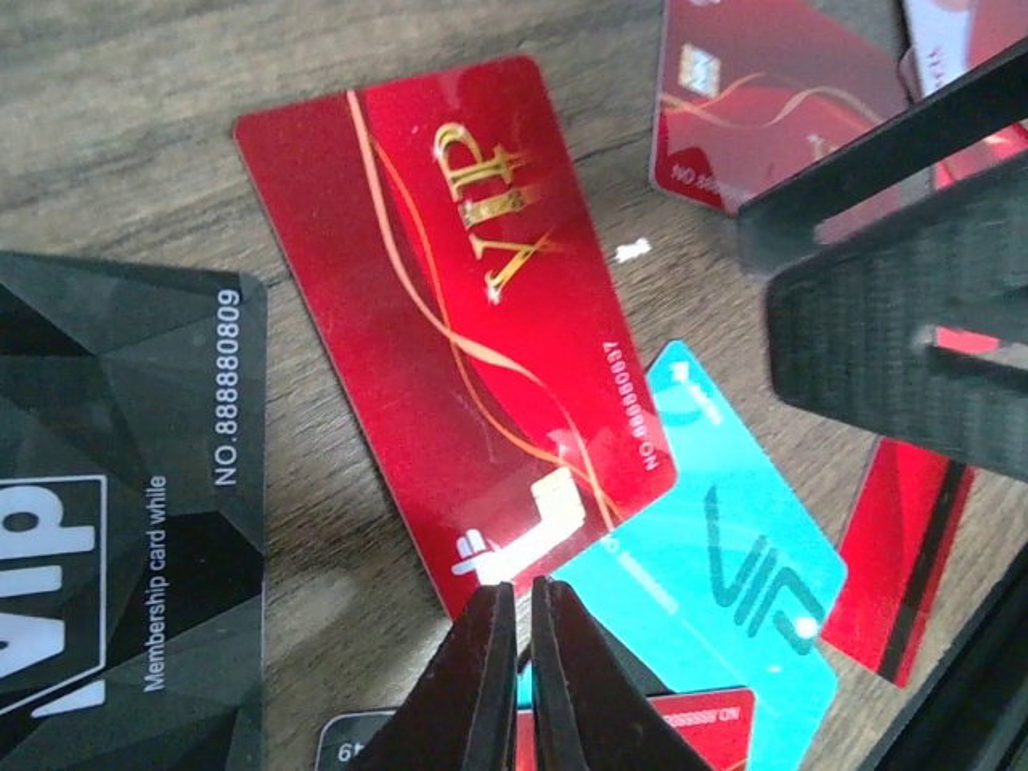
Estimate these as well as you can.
> Which is nearer the right edge of the frame, the small red VIP card at pixel x=423, y=199 or the black VIP card at pixel x=134, y=362?
The small red VIP card.
> If the black VIP card at pixel x=134, y=362 were turned to face toward the small red VIP card at pixel x=423, y=199, which way would it face in the image, right or left?
Right.
